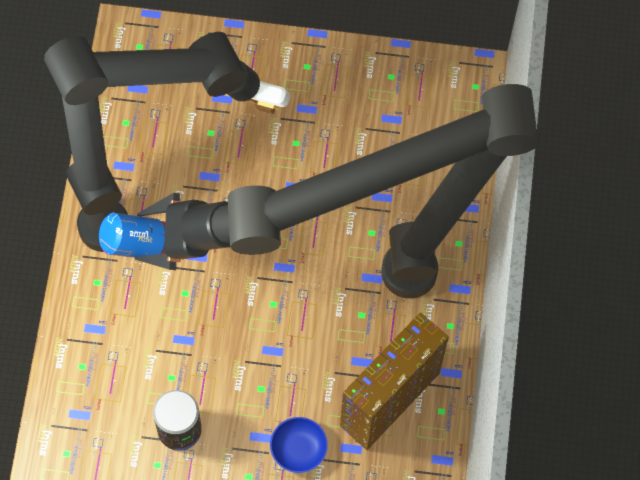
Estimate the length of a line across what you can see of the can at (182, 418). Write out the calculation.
Physical span ≈ 7.0 cm
Opposite edges: (156, 425), (199, 414)
Span in pixels = √((199 − 156)² + (425 − 414)²) = 44 px
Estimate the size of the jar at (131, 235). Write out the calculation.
Physical span ≈ 10.3 cm
Opposite edges: (99, 232), (163, 239)
Span in pixels = √((163 − 99)² + (239 − 232)²) = 64 px
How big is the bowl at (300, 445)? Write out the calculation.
Physical span ≈ 9.4 cm
Opposite edges: (270, 445), (327, 445)
Span in pixels = 327 − 270 = 57 px
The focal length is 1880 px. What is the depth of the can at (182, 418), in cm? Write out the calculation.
Distance from the camera = focal length × physical span / span in pixels = 1880 × 7.0 / 44 = 299.1 cm
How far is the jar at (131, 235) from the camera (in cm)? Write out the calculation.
Distance from the camera = focal length × physical span / span in pixels = 1880 × 10.3 / 64 = 302.6 cm
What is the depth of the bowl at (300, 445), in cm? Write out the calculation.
Distance from the camera = focal length × physical span / span in pixels = 1880 × 9.4 / 57 = 310.0 cm
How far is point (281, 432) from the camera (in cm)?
312.6
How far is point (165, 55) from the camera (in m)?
2.797
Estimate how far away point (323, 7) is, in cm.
423.2
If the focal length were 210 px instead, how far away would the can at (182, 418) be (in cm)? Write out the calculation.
Distance from the camera = focal length × physical span / span in pixels = 210 × 7.0 / 44 = 33.4 cm
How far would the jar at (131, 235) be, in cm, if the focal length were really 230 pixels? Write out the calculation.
Distance from the camera = focal length × physical span / span in pixels = 230 × 10.3 / 64 = 37.0 cm
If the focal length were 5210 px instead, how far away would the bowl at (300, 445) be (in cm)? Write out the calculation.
Distance from the camera = focal length × physical span / span in pixels = 5210 × 9.4 / 57 = 859.2 cm
